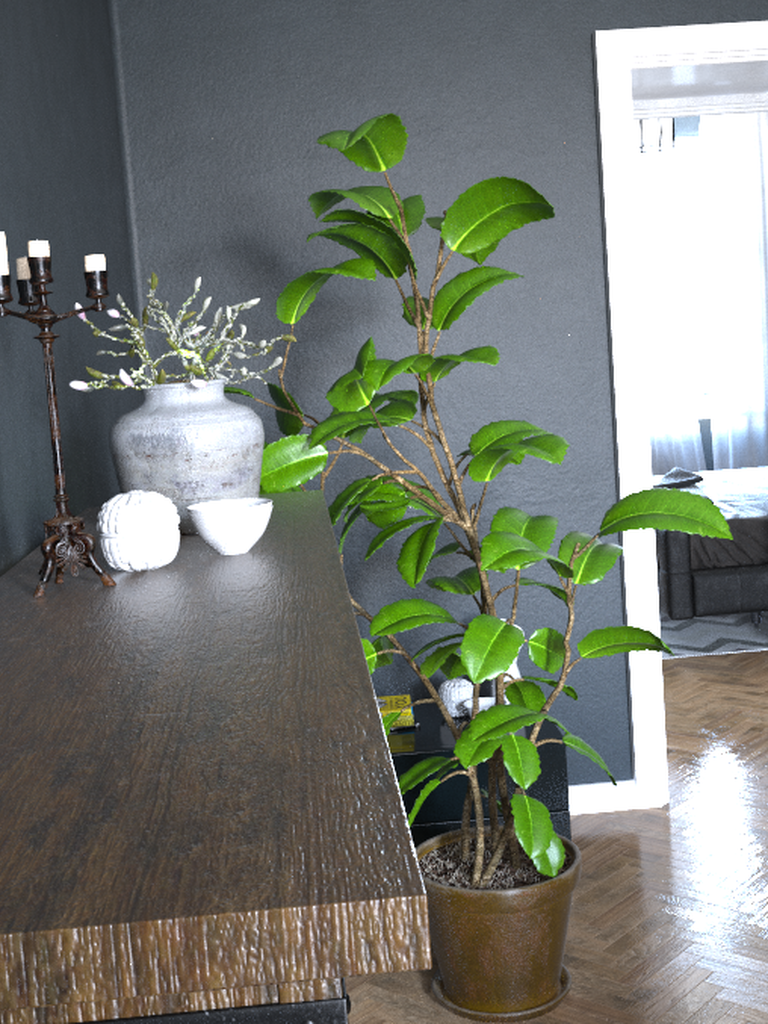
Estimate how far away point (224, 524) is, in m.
1.747
